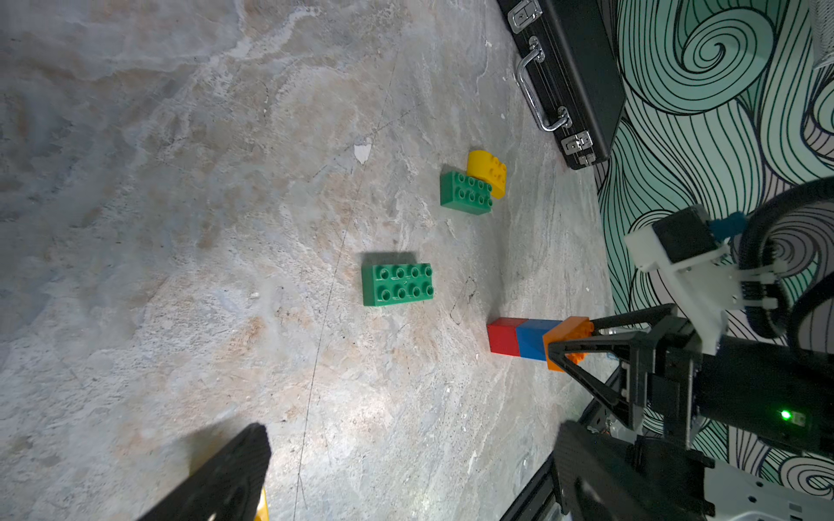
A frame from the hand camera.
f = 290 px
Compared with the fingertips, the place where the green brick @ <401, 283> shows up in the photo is higher.
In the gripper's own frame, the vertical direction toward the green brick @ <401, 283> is down.
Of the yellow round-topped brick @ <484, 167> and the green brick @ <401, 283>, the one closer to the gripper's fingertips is the green brick.
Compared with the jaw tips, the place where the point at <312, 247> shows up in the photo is higher.
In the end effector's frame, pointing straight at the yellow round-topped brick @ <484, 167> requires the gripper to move up.
